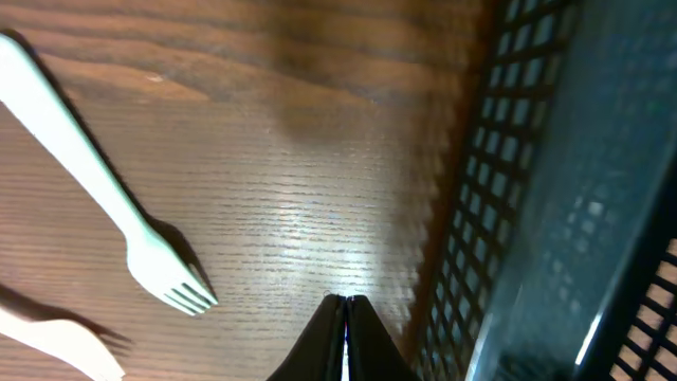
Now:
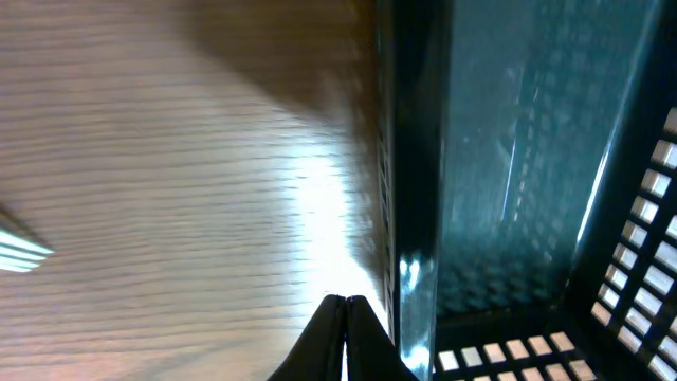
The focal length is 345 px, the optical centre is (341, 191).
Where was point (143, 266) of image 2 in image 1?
[280, 324]
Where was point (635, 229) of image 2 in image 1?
out of view
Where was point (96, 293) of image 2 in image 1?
[236, 342]
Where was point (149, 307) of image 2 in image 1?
[271, 361]
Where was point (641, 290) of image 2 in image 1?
out of view
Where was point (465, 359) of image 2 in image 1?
out of view
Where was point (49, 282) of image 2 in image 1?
[205, 326]
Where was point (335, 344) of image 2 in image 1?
on the gripper
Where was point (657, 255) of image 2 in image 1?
out of view
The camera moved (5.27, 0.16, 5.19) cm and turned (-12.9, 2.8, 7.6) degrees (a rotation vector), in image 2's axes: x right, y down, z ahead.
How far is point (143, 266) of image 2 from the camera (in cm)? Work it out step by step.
Match in image 1: (280, 324)
Lens distortion: small
With the camera's turn undone = (280, 324) rotated by (12.9, -2.8, -7.6) degrees = (279, 249)
Parallax in x = 279 - 143 = 136 px
Pixels from centre = 279 - 341 = -62 px
Depth = (focal length * move right - pixels from centre * move ahead) / parallax = (345 * 5.27 - (-62) * 5.19) / 136 = (1818.15 - (-321.78)) / 136 = 2139.93 / 136 = 15.7 cm
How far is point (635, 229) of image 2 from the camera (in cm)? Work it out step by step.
Match in image 1: out of view, so can't triangulate
Estimated depth ~ 14.8 cm
